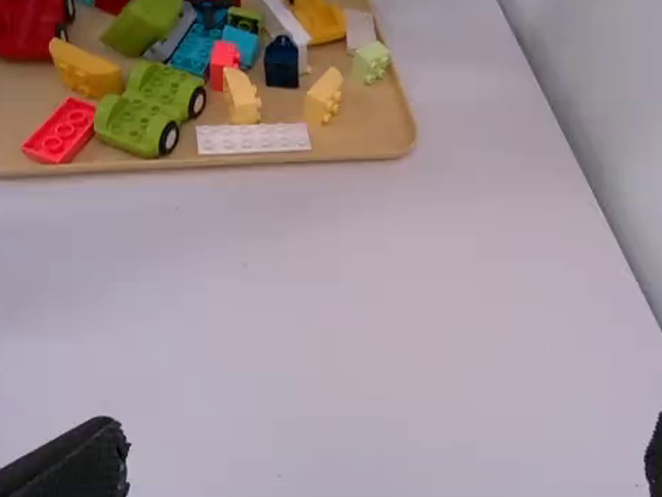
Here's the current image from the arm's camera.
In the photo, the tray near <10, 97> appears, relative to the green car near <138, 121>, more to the left.
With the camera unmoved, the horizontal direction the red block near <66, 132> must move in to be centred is right.
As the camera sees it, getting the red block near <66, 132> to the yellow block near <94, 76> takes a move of 1.2 cm to the right, 5.1 cm up and 2.0 cm forward.
